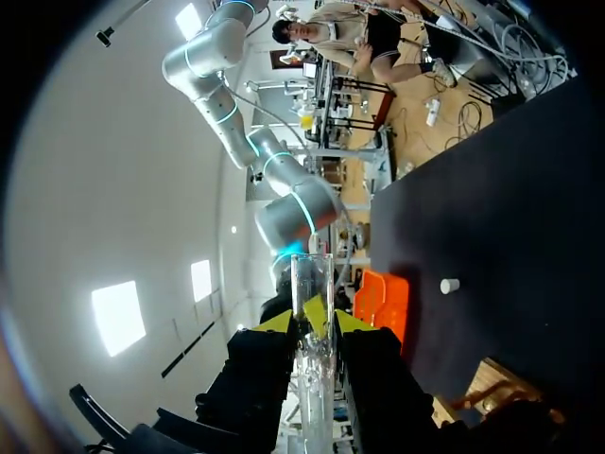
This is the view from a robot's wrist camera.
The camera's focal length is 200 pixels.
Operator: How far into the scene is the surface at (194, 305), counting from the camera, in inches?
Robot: 99.7 in.
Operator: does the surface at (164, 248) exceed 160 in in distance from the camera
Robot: No.
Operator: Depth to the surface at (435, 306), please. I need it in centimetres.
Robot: 29.4 cm.
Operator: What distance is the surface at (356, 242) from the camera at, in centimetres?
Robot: 250.3 cm.
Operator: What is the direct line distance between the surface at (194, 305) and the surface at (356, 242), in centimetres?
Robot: 253.4 cm.
